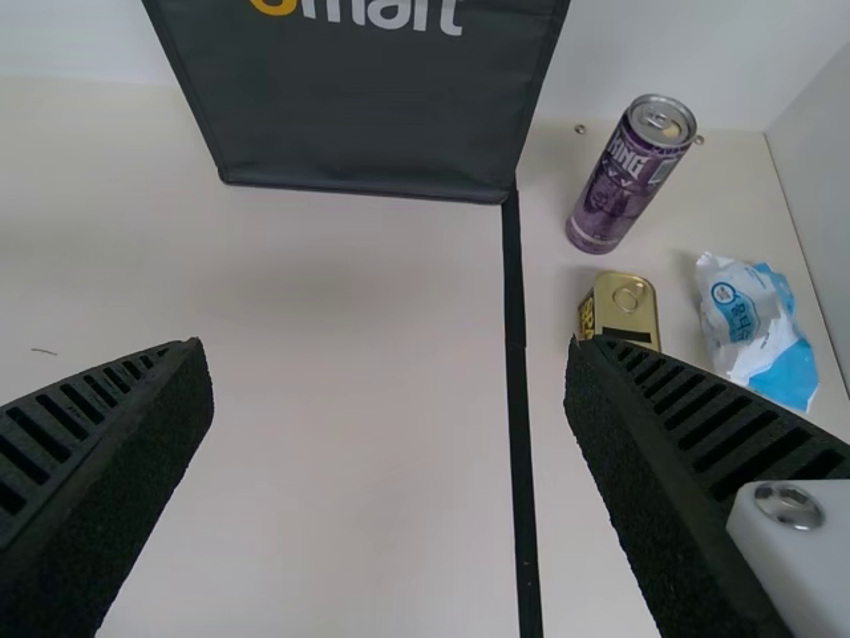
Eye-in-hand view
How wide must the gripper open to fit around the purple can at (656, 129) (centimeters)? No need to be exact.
Looks like 5 centimeters.
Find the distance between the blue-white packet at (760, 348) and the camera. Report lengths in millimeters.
I'd estimate 420 millimeters.
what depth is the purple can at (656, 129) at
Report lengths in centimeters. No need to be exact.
It's 39 centimeters away.
